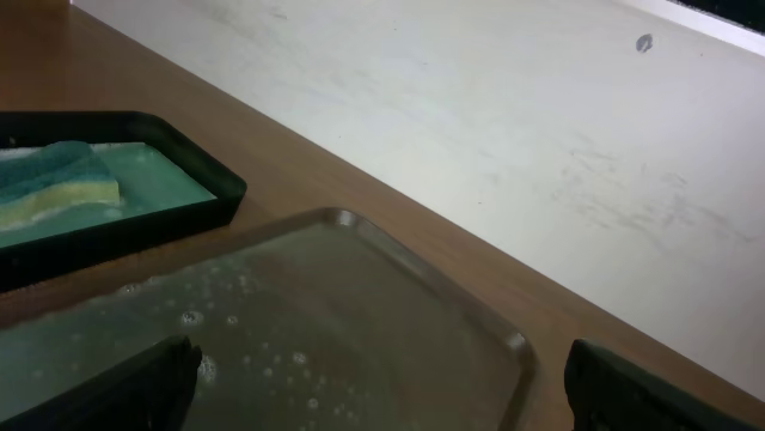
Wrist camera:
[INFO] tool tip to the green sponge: 36.4 cm
